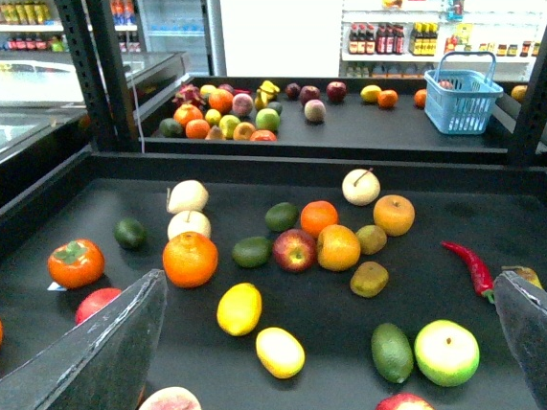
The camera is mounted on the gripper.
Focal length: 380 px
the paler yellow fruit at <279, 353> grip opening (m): 0.079
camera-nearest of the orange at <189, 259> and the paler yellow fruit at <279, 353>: paler yellow fruit
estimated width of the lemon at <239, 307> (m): 0.080
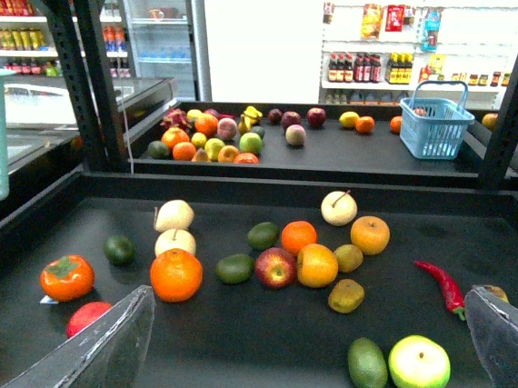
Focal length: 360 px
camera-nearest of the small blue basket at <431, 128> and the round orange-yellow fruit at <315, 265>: round orange-yellow fruit
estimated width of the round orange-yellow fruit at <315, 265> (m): 0.081
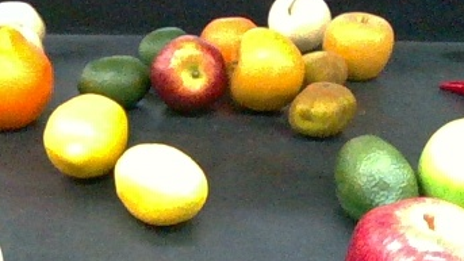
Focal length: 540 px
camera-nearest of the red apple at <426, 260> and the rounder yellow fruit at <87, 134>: red apple
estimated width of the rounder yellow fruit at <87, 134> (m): 0.071
